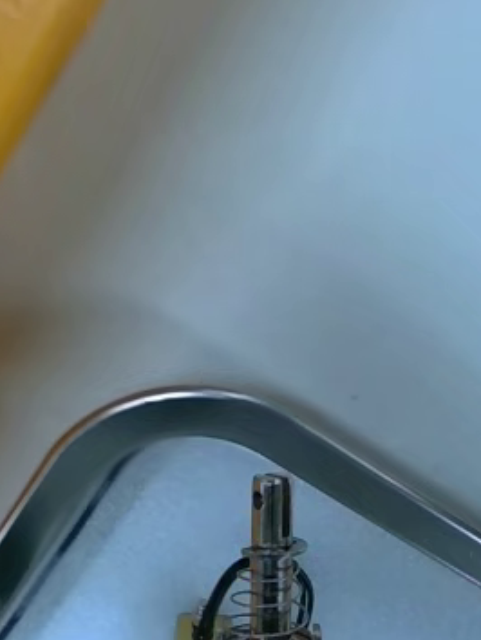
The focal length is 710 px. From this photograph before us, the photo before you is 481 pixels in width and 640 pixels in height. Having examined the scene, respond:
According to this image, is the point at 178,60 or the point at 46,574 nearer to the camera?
the point at 178,60

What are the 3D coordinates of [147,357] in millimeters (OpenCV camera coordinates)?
(-24, 10, 183)

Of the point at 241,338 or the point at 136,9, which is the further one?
the point at 241,338

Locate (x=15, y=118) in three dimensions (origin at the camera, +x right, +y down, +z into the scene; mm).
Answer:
(-31, -28, 101)

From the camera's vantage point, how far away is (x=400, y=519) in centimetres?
16.4

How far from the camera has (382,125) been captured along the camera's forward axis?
0.167 m

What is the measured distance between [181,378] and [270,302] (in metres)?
0.030

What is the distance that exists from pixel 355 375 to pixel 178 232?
0.059 m

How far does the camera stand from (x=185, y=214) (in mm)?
173

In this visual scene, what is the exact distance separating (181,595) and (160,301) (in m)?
0.085

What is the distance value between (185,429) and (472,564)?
8.1 centimetres

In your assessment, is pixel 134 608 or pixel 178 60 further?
pixel 134 608

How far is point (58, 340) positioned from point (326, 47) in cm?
9.5

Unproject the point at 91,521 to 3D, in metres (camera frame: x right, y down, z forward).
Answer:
(-0.040, 0.054, 0.191)

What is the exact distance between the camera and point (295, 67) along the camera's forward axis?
16.3 centimetres

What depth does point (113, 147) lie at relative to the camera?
16.8 centimetres

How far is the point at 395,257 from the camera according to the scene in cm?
17.7

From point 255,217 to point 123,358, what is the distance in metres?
0.049

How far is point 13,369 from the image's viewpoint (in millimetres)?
183

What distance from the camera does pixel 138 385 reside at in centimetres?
18.5

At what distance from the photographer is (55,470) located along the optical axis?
0.157 m
